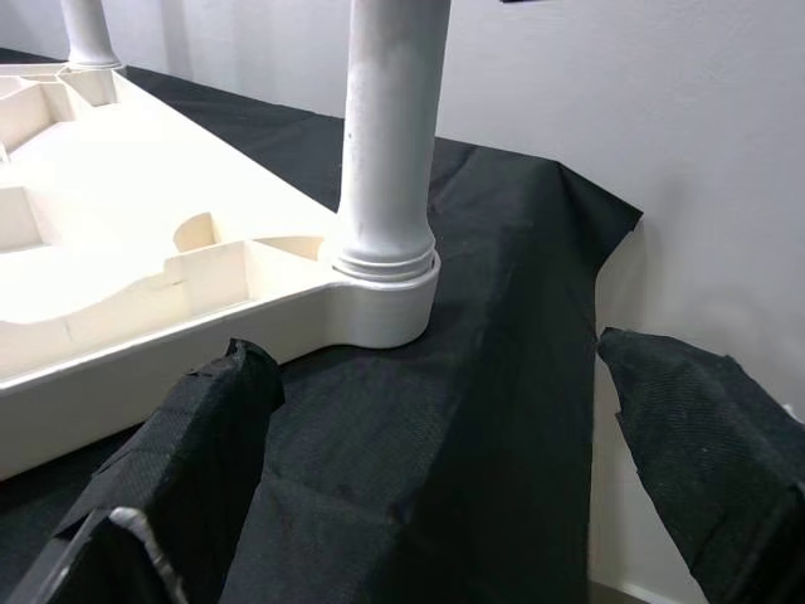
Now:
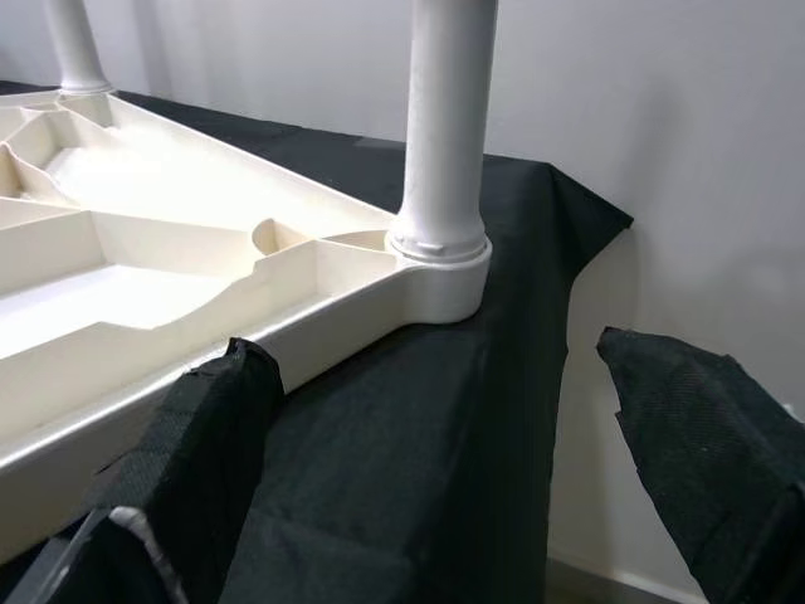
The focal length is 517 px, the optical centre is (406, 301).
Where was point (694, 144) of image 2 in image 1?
[717, 145]
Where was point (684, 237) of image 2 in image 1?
[701, 244]
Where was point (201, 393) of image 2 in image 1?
on the gripper
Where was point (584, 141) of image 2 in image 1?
[599, 138]
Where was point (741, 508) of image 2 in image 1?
on the gripper
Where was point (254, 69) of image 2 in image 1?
[270, 51]
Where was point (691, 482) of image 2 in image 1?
on the gripper
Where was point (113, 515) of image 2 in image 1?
on the gripper
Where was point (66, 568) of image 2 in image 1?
on the gripper
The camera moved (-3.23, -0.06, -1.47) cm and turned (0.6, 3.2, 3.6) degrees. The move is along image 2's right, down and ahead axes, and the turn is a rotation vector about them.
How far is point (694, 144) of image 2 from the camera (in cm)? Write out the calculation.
In image 1: (717, 145)
Lens distortion: small
Corrected for the turn = (717, 145) rotated by (-0.6, -3.2, -3.6) degrees = (668, 138)
Parallax in x = 668 - 694 = -26 px
Pixels from centre = 668 - 406 = 262 px
Depth = (focal length * move right - pixels from centre * move ahead) / parallax = (517 * (-3.23) - 262 * (-1.47)) / (-26) = (-1669.91 - (-385.14)) / (-26) = -1284.77 / (-26) = 49.4 cm
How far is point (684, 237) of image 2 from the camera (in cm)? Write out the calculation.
In image 1: (701, 244)
Lens distortion: small
Corrected for the turn = (701, 244) rotated by (-0.6, -3.2, -3.6) degrees = (660, 234)
Parallax in x = 660 - 684 = -24 px
Pixels from centre = 660 - 406 = 254 px
Depth = (focal length * move right - pixels from centre * move ahead) / parallax = (517 * (-3.23) - 254 * (-1.47)) / (-24) = (-1669.91 - (-373.38)) / (-24) = -1296.53 / (-24) = 54.0 cm
